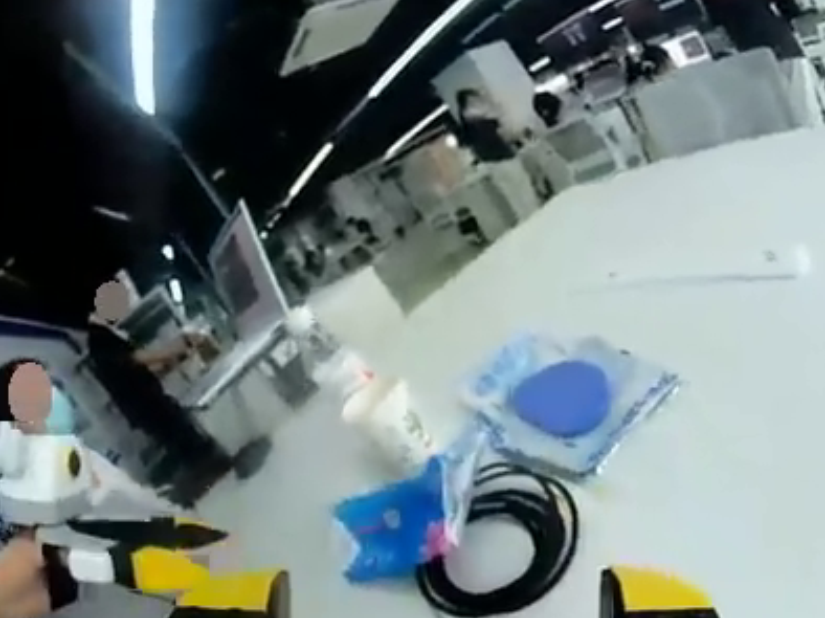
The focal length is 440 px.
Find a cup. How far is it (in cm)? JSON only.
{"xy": [380, 409], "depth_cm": 37.3}
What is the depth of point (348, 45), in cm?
296.5
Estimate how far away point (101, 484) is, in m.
0.763
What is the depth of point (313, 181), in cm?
467.8
